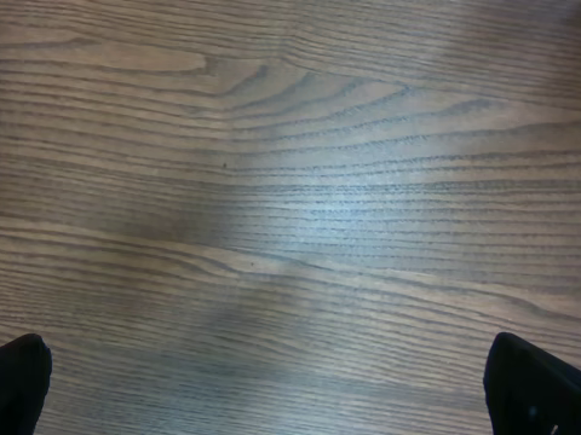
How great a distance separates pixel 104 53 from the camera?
243mm

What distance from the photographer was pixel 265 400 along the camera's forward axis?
24.8cm

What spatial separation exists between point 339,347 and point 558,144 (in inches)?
7.65

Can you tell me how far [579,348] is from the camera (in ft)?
0.875

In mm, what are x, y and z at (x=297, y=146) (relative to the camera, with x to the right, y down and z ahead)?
(4, -45, 253)

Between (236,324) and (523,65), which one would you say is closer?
(236,324)

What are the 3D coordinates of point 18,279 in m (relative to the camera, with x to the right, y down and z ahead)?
(-0.173, 0.040, 0.235)

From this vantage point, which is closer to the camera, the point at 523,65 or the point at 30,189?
the point at 30,189

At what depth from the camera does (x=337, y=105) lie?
0.841ft

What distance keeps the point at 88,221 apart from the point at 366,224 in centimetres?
17.7

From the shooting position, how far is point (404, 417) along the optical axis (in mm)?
255

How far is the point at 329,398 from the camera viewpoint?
0.824ft

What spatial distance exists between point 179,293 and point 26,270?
0.099 m

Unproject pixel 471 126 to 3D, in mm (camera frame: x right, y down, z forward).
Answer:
(117, -59, 264)

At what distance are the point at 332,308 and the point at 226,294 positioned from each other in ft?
0.222

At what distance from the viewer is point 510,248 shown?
0.264m

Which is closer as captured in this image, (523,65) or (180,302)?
(180,302)

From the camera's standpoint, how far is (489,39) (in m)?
0.267

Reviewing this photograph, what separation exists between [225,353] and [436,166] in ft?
0.592

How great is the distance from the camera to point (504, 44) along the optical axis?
26.7 centimetres

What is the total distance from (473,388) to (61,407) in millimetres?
264
